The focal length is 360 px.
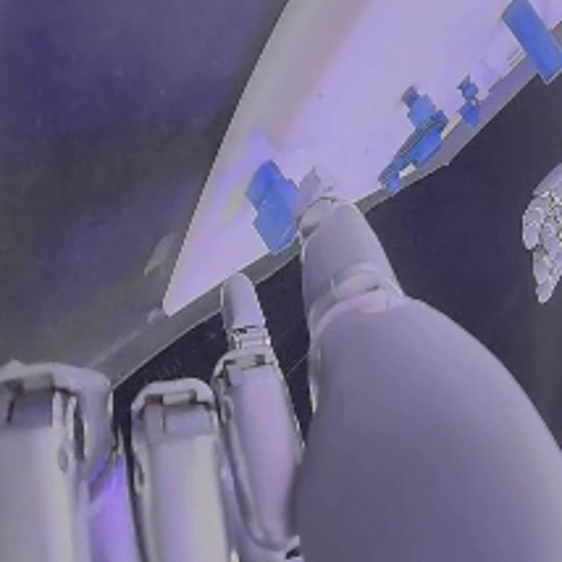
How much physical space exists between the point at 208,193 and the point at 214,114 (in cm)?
3.5

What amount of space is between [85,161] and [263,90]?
5.5cm

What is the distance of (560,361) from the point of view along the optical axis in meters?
0.977

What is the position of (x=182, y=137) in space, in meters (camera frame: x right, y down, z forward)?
(-0.031, -0.036, 0.107)

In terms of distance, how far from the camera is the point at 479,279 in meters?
1.048

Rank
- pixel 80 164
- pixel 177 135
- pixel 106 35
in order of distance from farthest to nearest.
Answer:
pixel 177 135, pixel 80 164, pixel 106 35

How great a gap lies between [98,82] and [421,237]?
3.733 feet

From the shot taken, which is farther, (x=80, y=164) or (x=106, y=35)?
(x=80, y=164)

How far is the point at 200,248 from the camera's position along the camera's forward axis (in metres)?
0.179

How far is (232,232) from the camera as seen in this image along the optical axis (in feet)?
0.630

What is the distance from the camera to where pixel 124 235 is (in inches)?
4.84

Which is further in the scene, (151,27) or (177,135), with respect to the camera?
(177,135)

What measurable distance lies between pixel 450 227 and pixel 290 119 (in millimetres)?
1080

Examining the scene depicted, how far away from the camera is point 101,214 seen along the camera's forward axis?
105 mm

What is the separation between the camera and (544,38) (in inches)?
4.80

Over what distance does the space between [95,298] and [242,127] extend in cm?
8.1

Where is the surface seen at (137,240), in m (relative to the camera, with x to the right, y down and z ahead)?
(-0.055, -0.013, 0.132)

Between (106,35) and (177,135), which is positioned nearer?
(106,35)

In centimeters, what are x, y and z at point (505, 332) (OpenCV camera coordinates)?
(76.4, 12.5, 104.1)

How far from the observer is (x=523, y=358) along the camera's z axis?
40.52 inches

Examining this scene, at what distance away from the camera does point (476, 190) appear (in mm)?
994

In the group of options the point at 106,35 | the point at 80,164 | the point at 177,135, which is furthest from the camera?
the point at 177,135

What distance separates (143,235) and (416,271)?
43.26 inches
